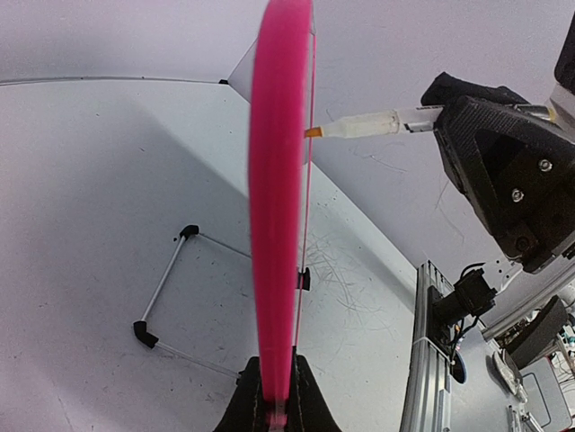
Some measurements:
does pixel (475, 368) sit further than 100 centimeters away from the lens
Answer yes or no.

no

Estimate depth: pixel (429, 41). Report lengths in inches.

23.2 inches

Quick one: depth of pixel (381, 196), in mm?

735 millimeters

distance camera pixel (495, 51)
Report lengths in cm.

52.5 centimeters

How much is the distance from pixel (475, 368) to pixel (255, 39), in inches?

40.1 inches

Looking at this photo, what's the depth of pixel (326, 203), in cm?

64.5 centimeters

